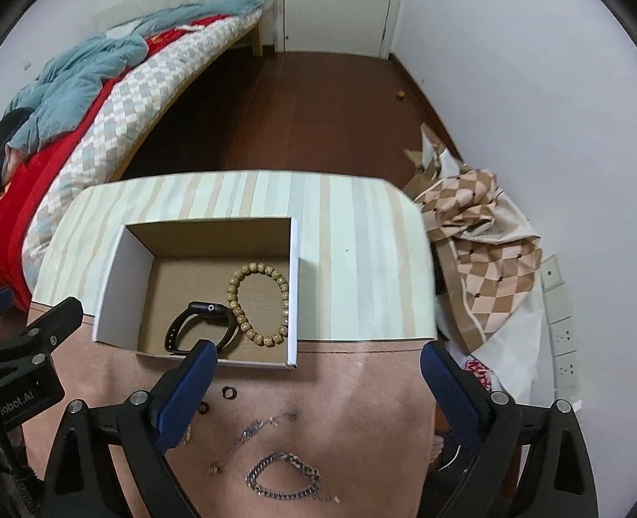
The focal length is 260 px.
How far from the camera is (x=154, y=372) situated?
0.690 ft

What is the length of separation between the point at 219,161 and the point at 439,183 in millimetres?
828

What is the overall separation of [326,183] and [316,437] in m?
0.291

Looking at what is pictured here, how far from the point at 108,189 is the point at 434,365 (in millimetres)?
485

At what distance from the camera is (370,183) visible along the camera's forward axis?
1.077 feet

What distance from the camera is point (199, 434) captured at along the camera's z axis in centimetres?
18.8

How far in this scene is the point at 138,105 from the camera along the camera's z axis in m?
0.450

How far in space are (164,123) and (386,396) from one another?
1.546m

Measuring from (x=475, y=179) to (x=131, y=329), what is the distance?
0.738 metres

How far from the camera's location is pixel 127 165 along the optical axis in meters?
0.491

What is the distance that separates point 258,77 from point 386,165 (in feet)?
3.606

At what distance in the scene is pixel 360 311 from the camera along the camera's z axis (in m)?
0.254

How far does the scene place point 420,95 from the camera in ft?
4.170

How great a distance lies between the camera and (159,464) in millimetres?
37

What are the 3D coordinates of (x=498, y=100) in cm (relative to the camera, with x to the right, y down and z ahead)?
(63.9, -57.6, 63.1)

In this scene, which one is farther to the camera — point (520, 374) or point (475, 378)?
point (520, 374)

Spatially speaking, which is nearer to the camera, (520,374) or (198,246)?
(198,246)

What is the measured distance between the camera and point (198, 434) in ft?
0.616

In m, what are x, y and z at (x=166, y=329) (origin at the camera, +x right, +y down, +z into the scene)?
(-0.160, 0.072, 0.232)

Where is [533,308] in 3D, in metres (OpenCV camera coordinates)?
(0.588, 0.128, 0.519)

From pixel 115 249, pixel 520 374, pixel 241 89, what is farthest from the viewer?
pixel 241 89

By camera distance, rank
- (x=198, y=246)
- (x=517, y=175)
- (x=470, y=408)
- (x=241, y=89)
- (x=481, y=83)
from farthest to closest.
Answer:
(x=241, y=89)
(x=481, y=83)
(x=517, y=175)
(x=198, y=246)
(x=470, y=408)

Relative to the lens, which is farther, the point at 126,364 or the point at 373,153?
the point at 373,153
